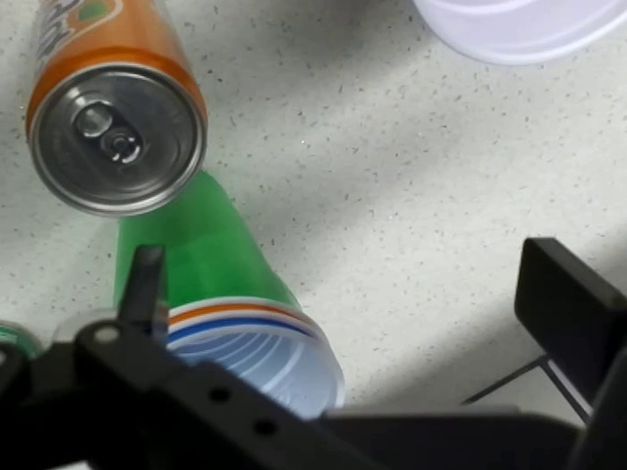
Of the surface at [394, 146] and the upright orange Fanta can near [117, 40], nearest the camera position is the upright orange Fanta can near [117, 40].
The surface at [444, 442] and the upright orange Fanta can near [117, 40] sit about 14.3 centimeters from each other.
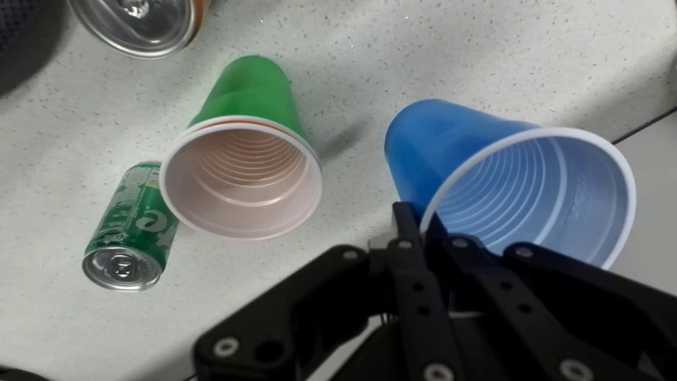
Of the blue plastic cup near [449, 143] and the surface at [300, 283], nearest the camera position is the surface at [300, 283].
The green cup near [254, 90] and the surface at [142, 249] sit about 15.2 centimeters from each other.
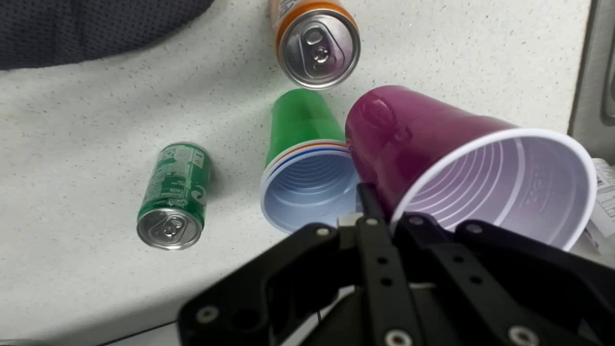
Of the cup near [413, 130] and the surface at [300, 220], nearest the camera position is the cup near [413, 130].
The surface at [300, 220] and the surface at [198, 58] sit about 17.6 centimeters from each other.
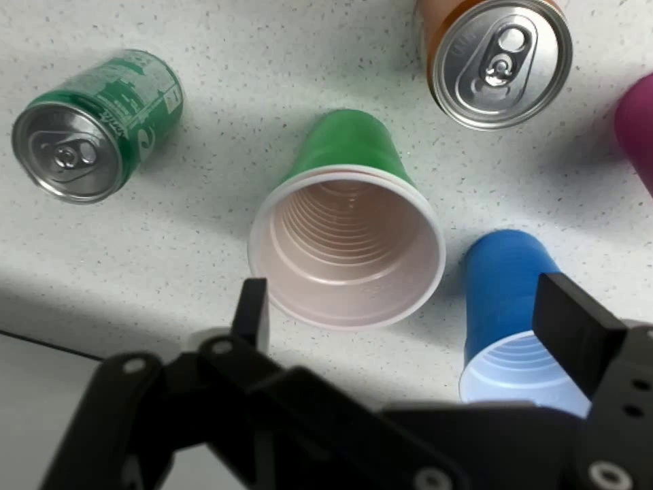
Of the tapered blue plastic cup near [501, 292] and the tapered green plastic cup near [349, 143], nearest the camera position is the tapered green plastic cup.
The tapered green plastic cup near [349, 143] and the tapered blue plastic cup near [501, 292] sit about 14.2 centimeters from each other.
